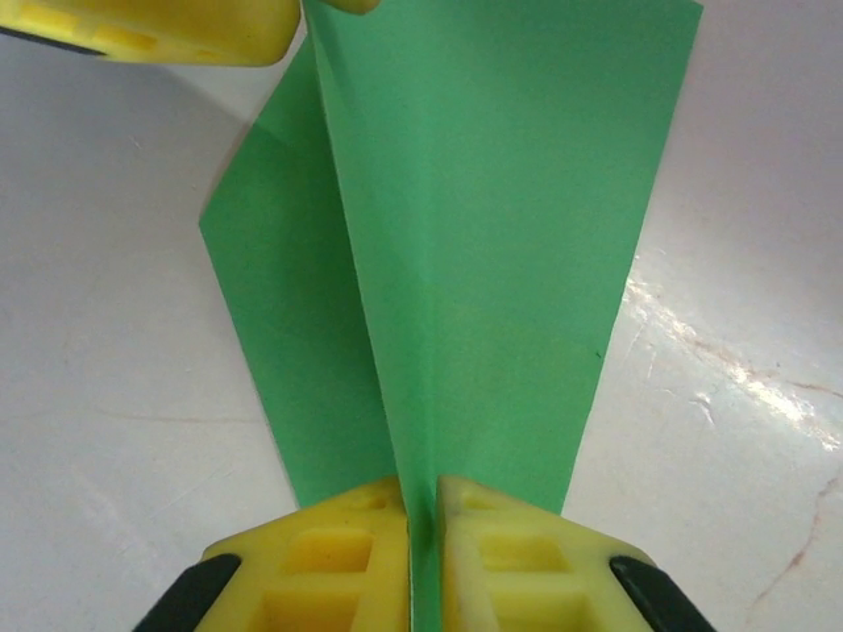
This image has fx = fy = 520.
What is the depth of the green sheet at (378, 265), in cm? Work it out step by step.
True span ≈ 9.7 cm
Edges: (205, 217), (611, 331)
Apparent span = √((611 - 205)² + (331 - 217)²) = 422 px
Depth = focal length × true span / apparent span = 520 × 9.7 / 422 = 12.0 cm
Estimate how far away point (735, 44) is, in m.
0.14
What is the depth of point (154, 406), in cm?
10.9
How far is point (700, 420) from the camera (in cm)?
10.6
